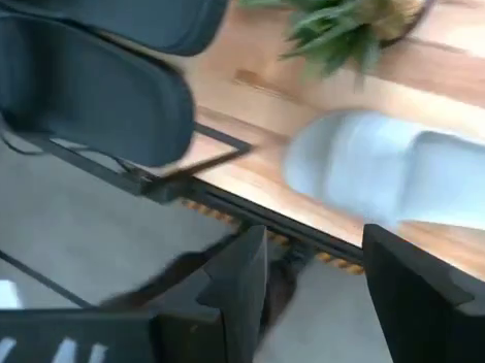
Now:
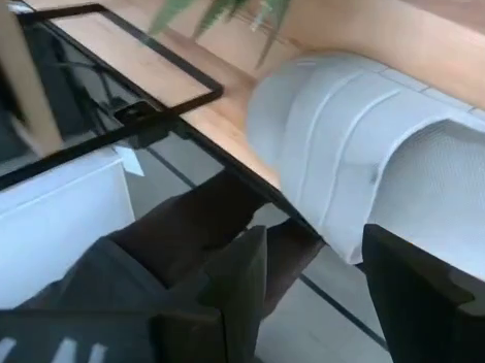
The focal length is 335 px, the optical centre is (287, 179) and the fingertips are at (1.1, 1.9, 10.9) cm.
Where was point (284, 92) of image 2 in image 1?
[321, 134]
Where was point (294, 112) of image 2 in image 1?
[335, 143]
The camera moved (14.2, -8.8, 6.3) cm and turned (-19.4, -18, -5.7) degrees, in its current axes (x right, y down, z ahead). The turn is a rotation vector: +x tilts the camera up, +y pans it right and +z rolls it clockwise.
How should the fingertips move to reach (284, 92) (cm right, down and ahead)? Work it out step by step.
Same point in image 1: (321, 134)
Lens distortion: small
Corrected for the turn = (321, 134) rotated by (19.4, 18, 5.7) degrees = (459, 7)
Shift in x = 459 − 284 = 175 px
Pixels from centre = 459 − 287 = 172 px
Depth = (focal length × move right − pixels from centre × move ahead) / shift = (335 × 14.2 − 172 × 6.3) / 175 = (4757 − 1083.6) / 175 = 3673.4 / 175 = 21.0 cm
Right of the camera = (x − centre x) × depth / focal length = (284 − 287) × 21.0 / 335 = -0.2 cm
Down from the camera = (y − centre y) × depth / focal length = (92 − 179) × 21.0 / 335 = -5.5 cm
Offset = (right, down, depth) − fingertips = (-0.2, -5.5, 21.0) − (1.1, 1.9, 10.9) = (-1.3, -7.4, 10.1) cm
Would the fingertips close on that exact spot? no
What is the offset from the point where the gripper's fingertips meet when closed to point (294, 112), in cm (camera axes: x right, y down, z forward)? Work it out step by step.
Same point in image 1: (335, 143)
Lens distortion: small
Corrected for the turn = (335, 143) rotated by (19.4, 18, 5.7) degrees = (475, 19)
Shift in x = 475 − 294 = 181 px
Pixels from centre = 475 − 287 = 188 px
Depth = (focal length × move right − pixels from centre × move ahead) / shift = (335 × 14.2 − 188 × 6.3) / 181 = (4757 − 1184.4) / 181 = 3572.6 / 181 = 19.7 cm
Right of the camera = (x − centre x) × depth / focal length = (294 − 287) × 19.7 / 335 = 0.4 cm
Down from the camera = (y − centre y) × depth / focal length = (112 − 179) × 19.7 / 335 = -3.9 cm
Offset = (right, down, depth) − fingertips = (0.4, -3.9, 19.7) − (1.1, 1.9, 10.9) = (-0.7, -5.8, 8.8) cm
Would the fingertips close on that exact spot? no
